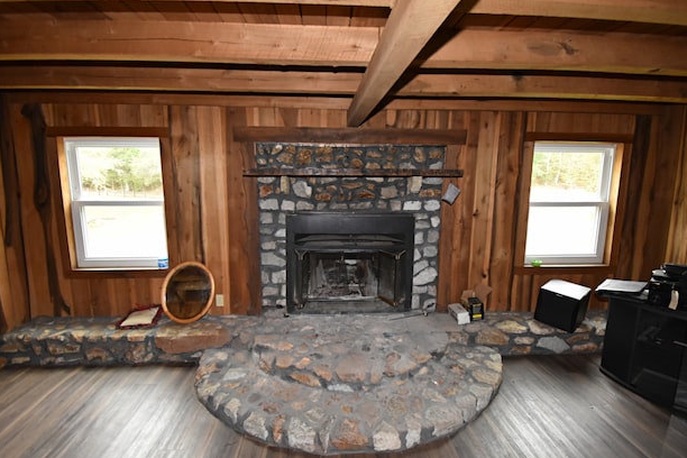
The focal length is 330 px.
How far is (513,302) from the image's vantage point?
10.7 ft

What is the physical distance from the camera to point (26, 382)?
2.48 meters

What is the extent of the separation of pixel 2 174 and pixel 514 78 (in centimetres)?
413

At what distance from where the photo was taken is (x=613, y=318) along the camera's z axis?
2.59 m

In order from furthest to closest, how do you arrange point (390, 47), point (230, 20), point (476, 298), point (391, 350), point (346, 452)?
point (476, 298), point (391, 350), point (346, 452), point (230, 20), point (390, 47)

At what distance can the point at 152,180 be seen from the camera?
115 inches

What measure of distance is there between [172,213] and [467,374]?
2787 millimetres

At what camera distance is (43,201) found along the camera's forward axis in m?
2.79

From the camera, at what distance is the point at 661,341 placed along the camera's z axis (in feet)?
7.73

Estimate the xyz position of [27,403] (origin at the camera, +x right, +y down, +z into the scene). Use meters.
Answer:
(-2.23, 1.23, 2.26)

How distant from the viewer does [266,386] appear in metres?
2.30

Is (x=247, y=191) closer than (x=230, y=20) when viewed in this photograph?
No

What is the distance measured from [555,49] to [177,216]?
2956 millimetres

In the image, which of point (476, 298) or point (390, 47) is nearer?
point (390, 47)

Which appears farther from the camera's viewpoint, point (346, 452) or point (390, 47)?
point (346, 452)

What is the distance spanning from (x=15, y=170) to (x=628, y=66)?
4455 mm

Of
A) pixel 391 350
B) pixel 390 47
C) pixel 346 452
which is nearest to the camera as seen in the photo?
pixel 390 47

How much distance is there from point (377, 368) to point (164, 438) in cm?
143

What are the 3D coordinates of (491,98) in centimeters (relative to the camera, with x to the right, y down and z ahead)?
(127, -113, 283)

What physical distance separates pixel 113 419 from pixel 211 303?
1.08 m

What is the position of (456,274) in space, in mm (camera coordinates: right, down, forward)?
(1083, 437, 3155)

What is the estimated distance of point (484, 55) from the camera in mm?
1636

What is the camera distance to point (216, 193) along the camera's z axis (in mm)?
2897
